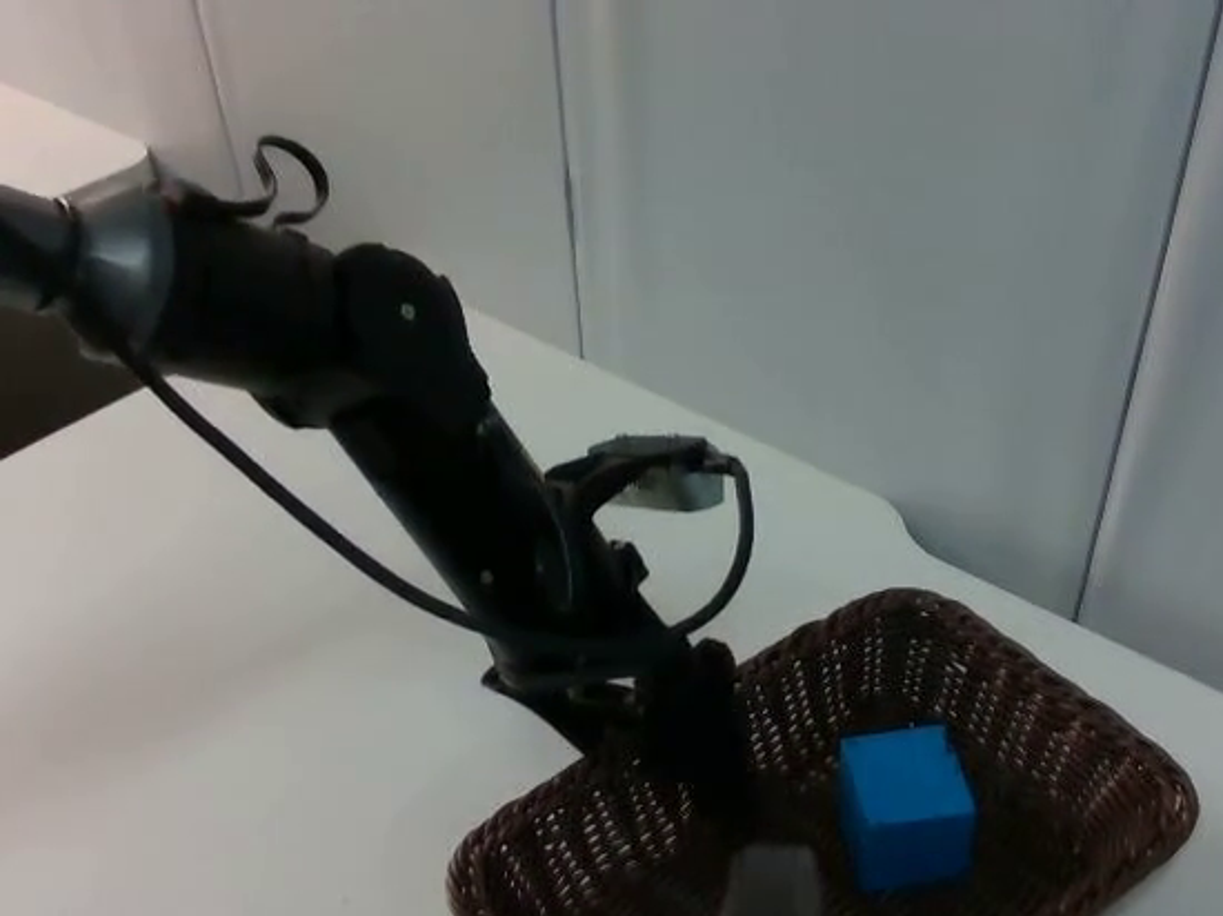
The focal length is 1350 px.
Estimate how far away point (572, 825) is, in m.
0.59
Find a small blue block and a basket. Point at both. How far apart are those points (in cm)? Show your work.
Small blue block: pixel (906, 801), depth ≈ 59.0 cm
Basket: pixel (585, 890), depth ≈ 60.8 cm
Difference in the image plane ≈ 14.7 cm
Depth difference = 60.8 − 59.0 = 1.8 cm
Total distance = √(difference in the image plane² + depth difference²) = √(14.7² + 1.8²) = 14.8 cm
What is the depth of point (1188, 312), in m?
0.66
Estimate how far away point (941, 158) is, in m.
0.70
